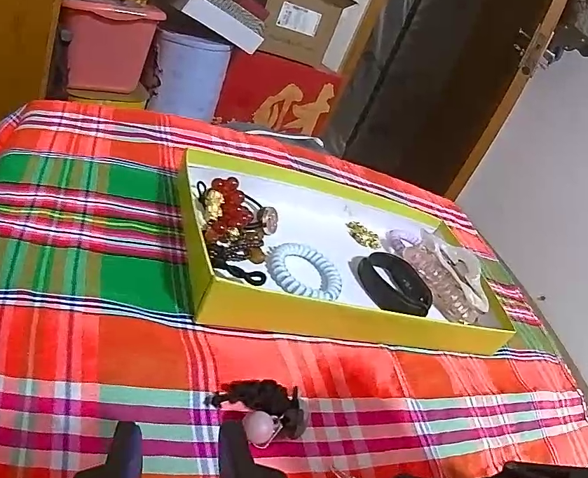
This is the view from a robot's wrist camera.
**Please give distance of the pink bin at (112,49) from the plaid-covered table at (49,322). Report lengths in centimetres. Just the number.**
80.2

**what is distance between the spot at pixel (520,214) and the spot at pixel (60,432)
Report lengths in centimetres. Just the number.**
212.9

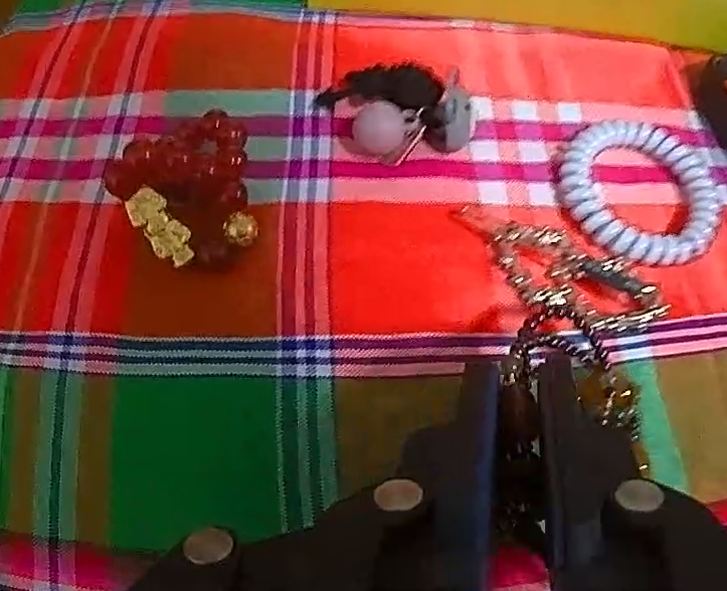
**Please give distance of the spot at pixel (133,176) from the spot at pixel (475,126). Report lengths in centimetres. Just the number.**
10.6

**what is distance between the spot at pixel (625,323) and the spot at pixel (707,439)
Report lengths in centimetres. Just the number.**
4.0

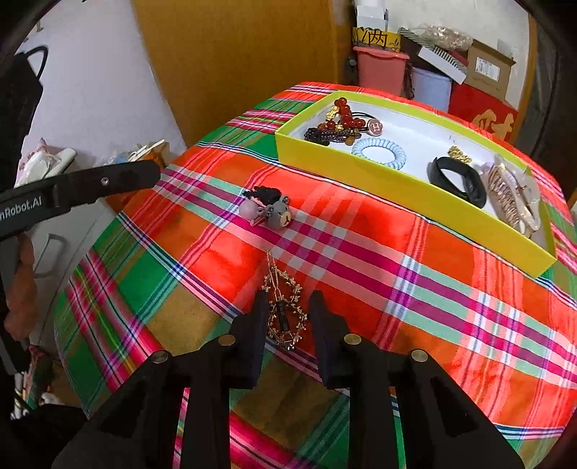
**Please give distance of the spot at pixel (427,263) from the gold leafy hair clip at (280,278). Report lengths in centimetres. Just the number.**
10.0

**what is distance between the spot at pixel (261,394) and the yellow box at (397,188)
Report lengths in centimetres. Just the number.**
16.3

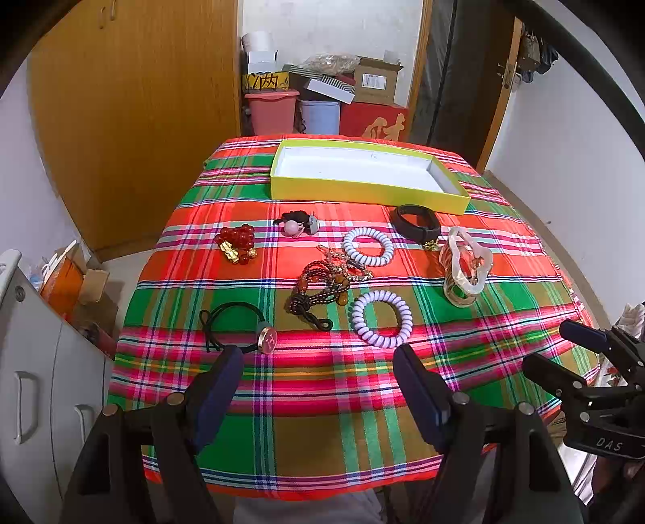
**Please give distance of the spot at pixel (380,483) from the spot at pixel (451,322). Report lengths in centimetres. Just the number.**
14.9

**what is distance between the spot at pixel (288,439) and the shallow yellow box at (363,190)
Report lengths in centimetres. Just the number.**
27.8

